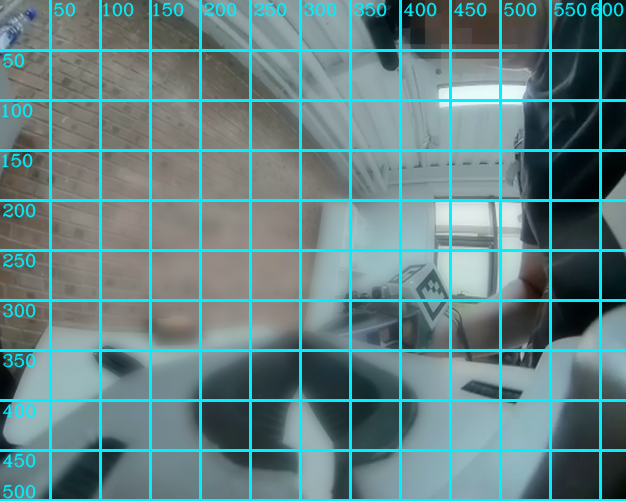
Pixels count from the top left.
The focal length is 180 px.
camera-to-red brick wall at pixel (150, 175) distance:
0.60 metres
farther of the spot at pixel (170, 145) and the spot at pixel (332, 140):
the spot at pixel (332, 140)
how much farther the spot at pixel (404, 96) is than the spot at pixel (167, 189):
0.74 metres
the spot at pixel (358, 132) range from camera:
1.57 metres
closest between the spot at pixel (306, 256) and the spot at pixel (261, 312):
the spot at pixel (261, 312)
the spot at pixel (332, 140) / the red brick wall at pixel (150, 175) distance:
1.69 metres
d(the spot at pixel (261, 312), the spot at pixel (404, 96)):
2.38 metres
